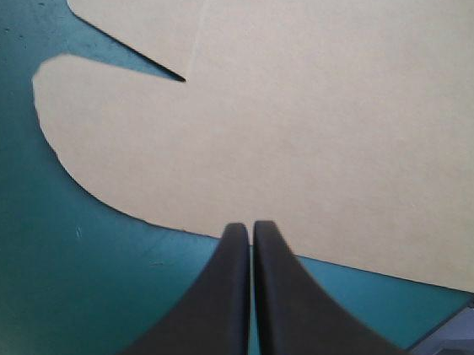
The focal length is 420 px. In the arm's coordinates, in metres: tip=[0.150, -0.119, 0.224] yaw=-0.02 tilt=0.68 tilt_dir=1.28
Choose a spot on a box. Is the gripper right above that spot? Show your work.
Box: at (318, 114)
Going straight down, the gripper lands at: (200, 261)
Gap right in the picture ~ 0.088 m
Gap up in the picture ~ 0.103 m
Picture right, in the arm's axes = (cos(yaw), sin(yaw)) = (cos(-0.02), sin(-0.02)) = (1.000, -0.020)
Picture up, in the arm's axes = (-sin(yaw), cos(yaw)) = (0.020, 1.000)
Move = gap right * picture right + gap up * picture up = 0.088 * (1.000, -0.020) + 0.103 * (0.020, 1.000) = (0.090, 0.101) m
New position = tip + move = (0.150, -0.119) + (0.090, 0.101) = (0.240, -0.018) m
Length of the move = sqrt(0.090**2 + 0.101**2) = 0.135 m
Lined up (within 0.02 m)? 0.135 >= 0.02, so no
